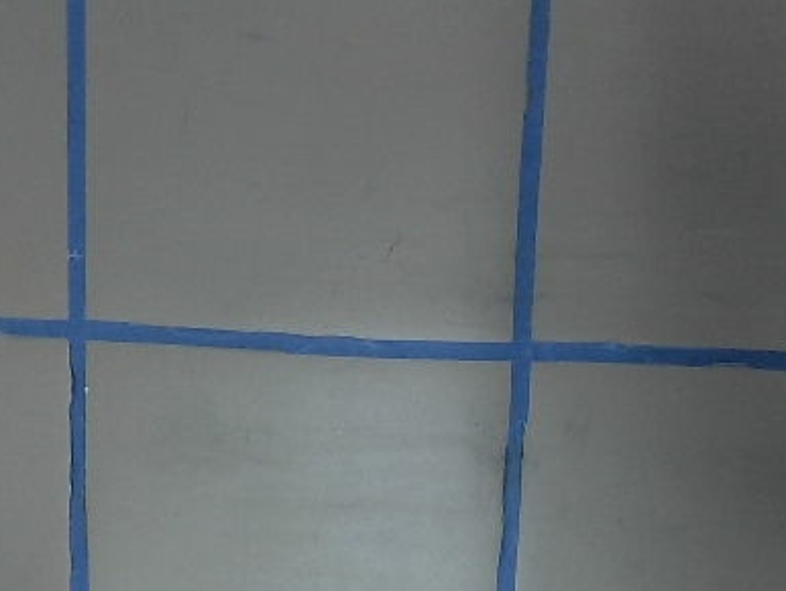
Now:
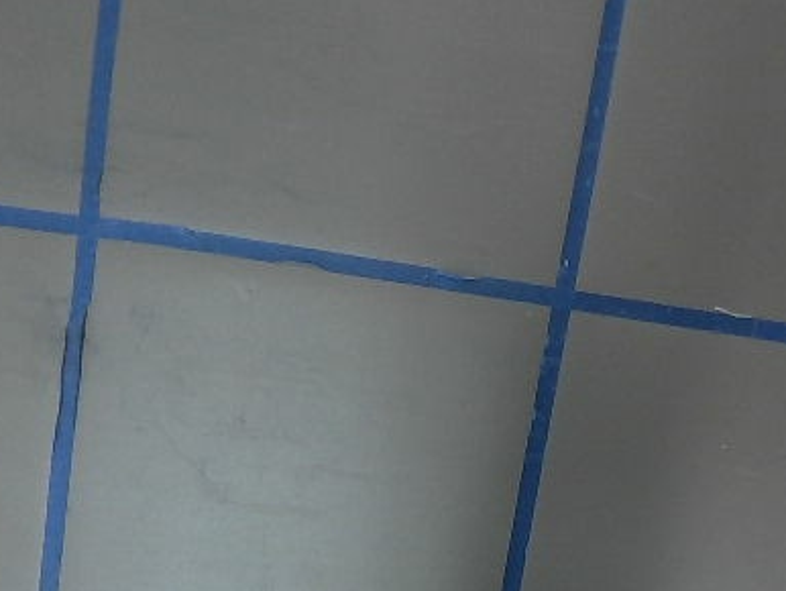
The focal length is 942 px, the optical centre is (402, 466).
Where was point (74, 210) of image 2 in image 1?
[508, 338]
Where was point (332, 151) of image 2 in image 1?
[757, 254]
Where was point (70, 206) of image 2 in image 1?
[504, 335]
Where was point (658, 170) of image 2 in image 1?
out of view
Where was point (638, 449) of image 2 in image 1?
out of view
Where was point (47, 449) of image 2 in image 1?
[492, 563]
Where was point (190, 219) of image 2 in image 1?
[619, 334]
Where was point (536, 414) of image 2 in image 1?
out of view
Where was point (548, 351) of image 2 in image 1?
out of view
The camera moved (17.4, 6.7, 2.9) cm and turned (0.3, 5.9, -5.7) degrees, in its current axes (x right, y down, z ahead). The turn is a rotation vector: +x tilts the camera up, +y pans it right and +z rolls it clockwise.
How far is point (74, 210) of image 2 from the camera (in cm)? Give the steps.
Match in image 1: (508, 338)
Lens distortion: small
Corrected for the turn = (508, 338) rotated by (-0.3, -5.9, 5.7) degrees = (422, 350)
Disparity in x = 422 - 74 = 348 px
Pixels from centre = 422 - 402 = 20 px
Depth = (focal length * move right - pixels from centre * move ahead) / disparity = (942 * 17.4 - 20 * 2.9) / 348 = (16390.8 - 58) / 348 = 16332.8 / 348 = 46.9 cm
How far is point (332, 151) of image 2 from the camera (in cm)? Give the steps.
Match in image 1: (757, 254)
Lens distortion: small
Corrected for the turn = (757, 254) rotated by (-0.3, -5.9, 5.7) degrees = (668, 296)
Disparity in x = 668 - 332 = 336 px
Pixels from centre = 668 - 402 = 266 px
Depth = (focal length * move right - pixels from centre * move ahead) / disparity = (942 * 17.4 - 266 * 2.9) / 336 = (16390.8 - 771.4) / 336 = 15619.4 / 336 = 46.5 cm
